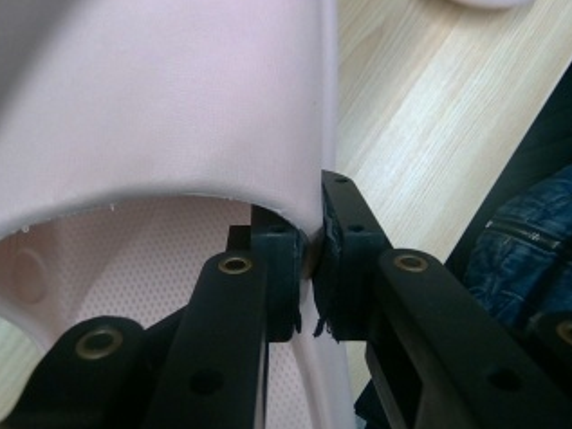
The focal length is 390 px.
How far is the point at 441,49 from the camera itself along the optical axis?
257 mm

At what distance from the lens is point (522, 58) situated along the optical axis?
266 millimetres

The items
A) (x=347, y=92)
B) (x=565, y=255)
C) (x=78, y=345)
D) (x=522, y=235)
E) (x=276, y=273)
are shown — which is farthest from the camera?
(x=522, y=235)

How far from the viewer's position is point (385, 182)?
25.3 centimetres

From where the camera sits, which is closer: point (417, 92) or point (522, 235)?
point (417, 92)

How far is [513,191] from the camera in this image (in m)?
0.332

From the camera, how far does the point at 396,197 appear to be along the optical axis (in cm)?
25.5

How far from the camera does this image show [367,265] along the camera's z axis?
0.087 metres

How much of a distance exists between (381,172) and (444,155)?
0.045 metres

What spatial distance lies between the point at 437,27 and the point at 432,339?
25.4 cm

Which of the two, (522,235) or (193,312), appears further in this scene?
(522,235)

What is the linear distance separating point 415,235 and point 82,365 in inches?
9.13

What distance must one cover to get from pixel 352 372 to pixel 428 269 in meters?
0.198

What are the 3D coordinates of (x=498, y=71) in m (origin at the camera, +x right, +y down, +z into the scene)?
(0.141, -0.096, 0.263)

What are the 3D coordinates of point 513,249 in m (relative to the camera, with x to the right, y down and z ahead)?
(0.172, 0.027, 0.300)

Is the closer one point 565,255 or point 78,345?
point 78,345

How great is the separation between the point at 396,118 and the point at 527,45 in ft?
0.348

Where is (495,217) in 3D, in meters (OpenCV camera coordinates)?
(0.172, 0.002, 0.327)

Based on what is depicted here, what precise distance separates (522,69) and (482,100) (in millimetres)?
36

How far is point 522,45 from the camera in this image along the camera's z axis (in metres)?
0.265

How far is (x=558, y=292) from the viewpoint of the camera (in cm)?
26.4

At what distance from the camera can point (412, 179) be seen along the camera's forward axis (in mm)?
256

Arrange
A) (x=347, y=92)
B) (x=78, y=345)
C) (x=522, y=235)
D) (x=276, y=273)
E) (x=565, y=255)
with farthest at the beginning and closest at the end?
(x=522, y=235)
(x=565, y=255)
(x=347, y=92)
(x=276, y=273)
(x=78, y=345)
